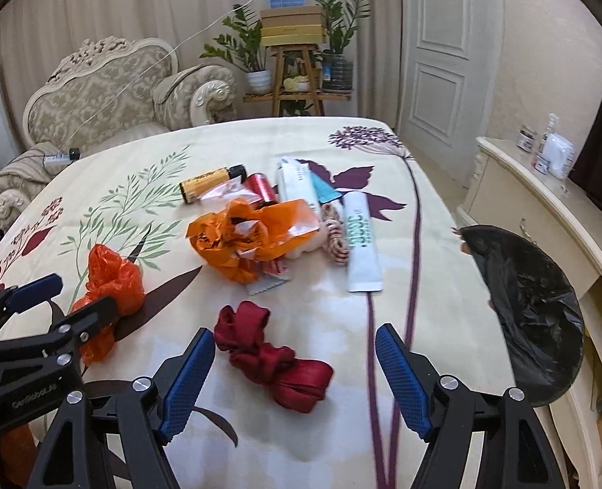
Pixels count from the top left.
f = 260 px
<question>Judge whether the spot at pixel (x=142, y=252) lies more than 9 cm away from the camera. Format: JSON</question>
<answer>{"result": true}</answer>
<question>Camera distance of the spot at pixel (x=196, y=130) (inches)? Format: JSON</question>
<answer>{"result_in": 16.9}</answer>
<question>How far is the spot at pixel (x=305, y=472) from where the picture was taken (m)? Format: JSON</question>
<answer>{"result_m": 0.089}</answer>
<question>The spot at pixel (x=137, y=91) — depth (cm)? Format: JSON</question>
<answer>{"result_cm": 114.7}</answer>
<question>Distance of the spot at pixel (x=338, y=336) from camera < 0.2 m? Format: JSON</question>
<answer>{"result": true}</answer>
